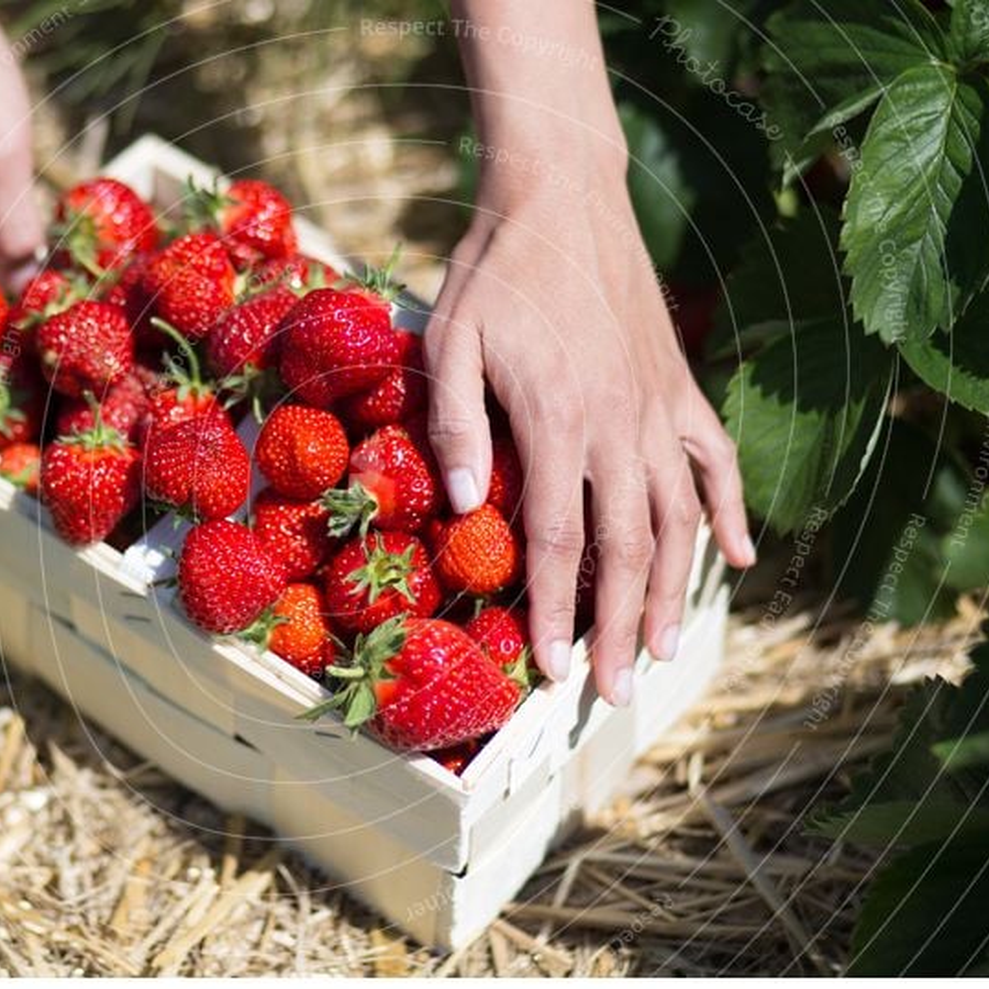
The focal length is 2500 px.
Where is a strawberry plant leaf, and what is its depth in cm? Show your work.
Location: (927, 202)
Edge pixels: (894, 342), (953, 74)
Apparent span = √((953 - 894)² + (342 - 74)²) = 274 px
Real span ≈ 9.5 cm
Distance from the camera = focal length × real span / apparent span = 2500 × 9.5 / 274 = 86.7 cm
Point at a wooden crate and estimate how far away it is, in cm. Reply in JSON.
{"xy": [246, 688], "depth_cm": 85.9}
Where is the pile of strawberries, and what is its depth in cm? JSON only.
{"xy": [320, 454], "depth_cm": 84.8}
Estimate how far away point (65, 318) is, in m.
0.895
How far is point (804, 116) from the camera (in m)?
0.917
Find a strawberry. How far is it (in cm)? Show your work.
Location: (421, 687)
Edge pixels: (329, 674), (520, 694)
Apparent span = √((520 - 329)² + (694 - 674)²) = 192 px
Real span ≈ 6.2 cm
Distance from the camera = focal length × real span / apparent span = 2500 × 6.2 / 192 = 80.7 cm
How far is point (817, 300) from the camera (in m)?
0.942
